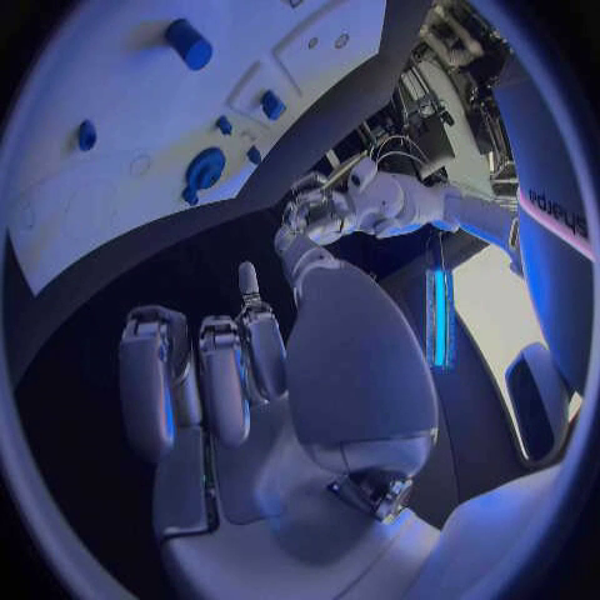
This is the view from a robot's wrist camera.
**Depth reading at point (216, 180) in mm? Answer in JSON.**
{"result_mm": 210}

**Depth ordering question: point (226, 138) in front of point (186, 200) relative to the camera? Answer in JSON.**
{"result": true}

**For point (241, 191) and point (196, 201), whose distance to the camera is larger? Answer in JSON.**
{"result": "point (241, 191)"}

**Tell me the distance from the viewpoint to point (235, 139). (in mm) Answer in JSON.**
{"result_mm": 192}

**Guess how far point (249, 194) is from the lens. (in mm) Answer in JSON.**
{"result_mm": 428}

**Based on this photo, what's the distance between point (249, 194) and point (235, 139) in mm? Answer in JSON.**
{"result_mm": 245}

